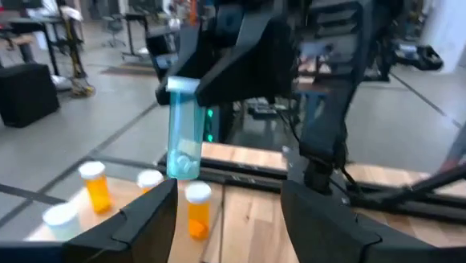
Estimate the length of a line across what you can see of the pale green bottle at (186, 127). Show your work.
True span: about 2.2 cm
Opposite edges: (168, 127), (204, 127)
Apparent span = 204 - 168 = 36 px
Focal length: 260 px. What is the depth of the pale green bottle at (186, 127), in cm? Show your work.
Depth = focal length * true span / apparent span = 260 * 2.2 / 36 = 15.9 cm
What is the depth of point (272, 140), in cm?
231.1
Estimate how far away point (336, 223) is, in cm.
7.0
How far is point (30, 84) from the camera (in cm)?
283.1
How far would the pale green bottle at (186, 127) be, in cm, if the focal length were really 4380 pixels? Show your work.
Depth = focal length * true span / apparent span = 4380 * 2.2 / 36 = 267.7 cm
